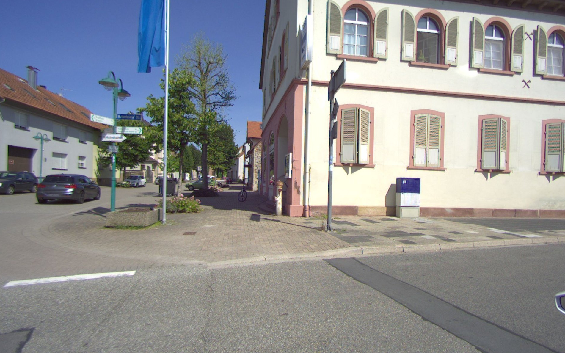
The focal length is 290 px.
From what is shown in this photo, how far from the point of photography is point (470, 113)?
11.2 metres

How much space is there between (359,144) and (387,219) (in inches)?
106

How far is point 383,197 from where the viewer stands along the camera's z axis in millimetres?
10683

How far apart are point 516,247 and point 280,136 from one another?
33.1 feet

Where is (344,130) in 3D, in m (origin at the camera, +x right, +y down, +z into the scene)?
(2.18, -1.56, 10.27)

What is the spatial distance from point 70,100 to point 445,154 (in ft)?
149

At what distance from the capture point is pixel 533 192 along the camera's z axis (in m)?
11.7

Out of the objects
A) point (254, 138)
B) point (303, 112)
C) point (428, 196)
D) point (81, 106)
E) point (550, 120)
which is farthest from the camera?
point (81, 106)

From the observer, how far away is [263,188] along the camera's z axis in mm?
18998

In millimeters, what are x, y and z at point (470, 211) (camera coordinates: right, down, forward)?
(7241, 1316, 11222)

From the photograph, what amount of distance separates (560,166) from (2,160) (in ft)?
112

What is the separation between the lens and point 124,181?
36.3 metres

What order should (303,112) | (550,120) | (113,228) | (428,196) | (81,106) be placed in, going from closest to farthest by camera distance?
(113,228)
(303,112)
(428,196)
(550,120)
(81,106)

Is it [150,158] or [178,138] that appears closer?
[178,138]

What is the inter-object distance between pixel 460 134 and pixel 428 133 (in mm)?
1382

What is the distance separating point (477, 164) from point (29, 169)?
32.9 metres

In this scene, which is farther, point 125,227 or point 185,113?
point 185,113

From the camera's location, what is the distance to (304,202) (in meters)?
10.1

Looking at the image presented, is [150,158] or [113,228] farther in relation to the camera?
[150,158]

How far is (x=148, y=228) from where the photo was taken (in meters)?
7.30

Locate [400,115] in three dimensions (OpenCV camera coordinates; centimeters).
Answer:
(434, -214, 1074)

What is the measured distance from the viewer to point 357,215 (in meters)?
10.0

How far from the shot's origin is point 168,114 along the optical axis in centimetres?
1088
